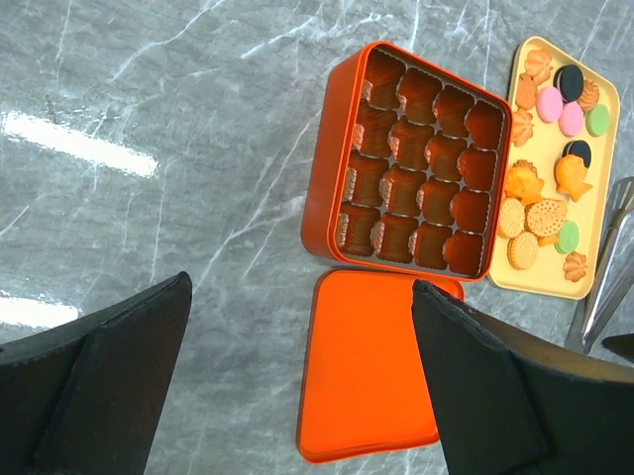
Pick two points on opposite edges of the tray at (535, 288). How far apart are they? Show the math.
True size: about 31.1 cm
Edges: (536, 293), (570, 57)
Size in pixels = sqrt((570 - 536)^2 + (293 - 57)^2) = 238 px
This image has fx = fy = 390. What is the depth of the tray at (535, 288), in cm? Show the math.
Depth = focal length * true size / size in pixels = 390 * 31.1 / 238 = 51.0 cm
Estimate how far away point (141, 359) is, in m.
0.11
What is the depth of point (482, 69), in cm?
44.4
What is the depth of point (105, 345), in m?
0.09
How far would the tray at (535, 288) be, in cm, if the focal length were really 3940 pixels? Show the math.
Depth = focal length * true size / size in pixels = 3940 * 31.1 / 238 = 514.8 cm
